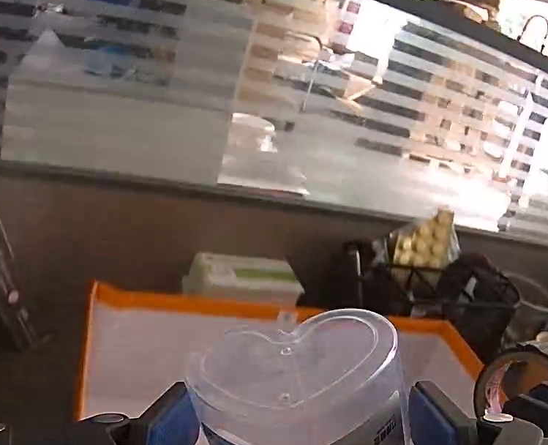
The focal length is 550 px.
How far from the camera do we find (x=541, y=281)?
0.677 metres

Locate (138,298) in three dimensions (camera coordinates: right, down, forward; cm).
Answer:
(-9.2, 5.1, 36.2)

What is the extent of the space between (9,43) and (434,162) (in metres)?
0.422

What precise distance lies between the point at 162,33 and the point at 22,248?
224 mm

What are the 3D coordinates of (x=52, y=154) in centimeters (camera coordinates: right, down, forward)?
(-18.9, -6.0, 43.7)

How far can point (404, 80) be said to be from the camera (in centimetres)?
50.0

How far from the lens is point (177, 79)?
442 mm

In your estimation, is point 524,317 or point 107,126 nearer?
point 107,126

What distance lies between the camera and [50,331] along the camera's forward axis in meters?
0.448

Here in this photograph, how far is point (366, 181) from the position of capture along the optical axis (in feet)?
1.769

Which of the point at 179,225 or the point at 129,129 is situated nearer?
the point at 129,129

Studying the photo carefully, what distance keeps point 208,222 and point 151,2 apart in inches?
8.03

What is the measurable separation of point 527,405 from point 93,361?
29.9 centimetres

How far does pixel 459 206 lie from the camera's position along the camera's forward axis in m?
0.588

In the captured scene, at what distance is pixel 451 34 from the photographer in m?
0.491

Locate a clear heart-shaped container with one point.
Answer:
(307, 437)

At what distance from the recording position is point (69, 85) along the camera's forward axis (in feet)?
1.369

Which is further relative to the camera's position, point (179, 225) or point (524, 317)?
point (524, 317)
